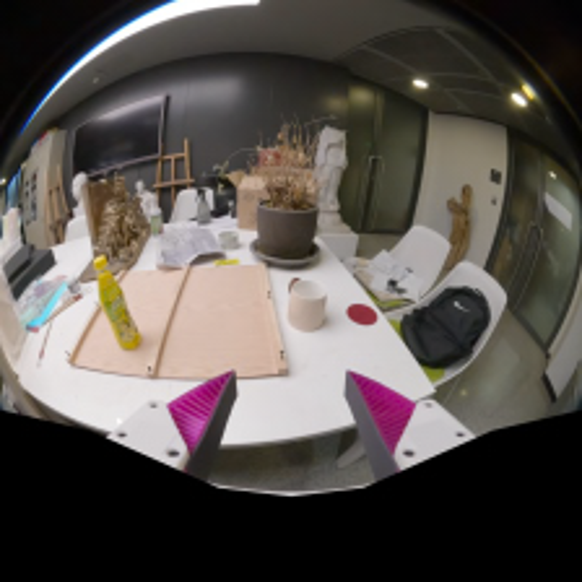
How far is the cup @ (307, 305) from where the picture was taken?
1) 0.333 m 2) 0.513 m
2
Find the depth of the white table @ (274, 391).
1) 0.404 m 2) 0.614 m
1
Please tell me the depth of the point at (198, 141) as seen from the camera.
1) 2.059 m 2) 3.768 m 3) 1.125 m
1
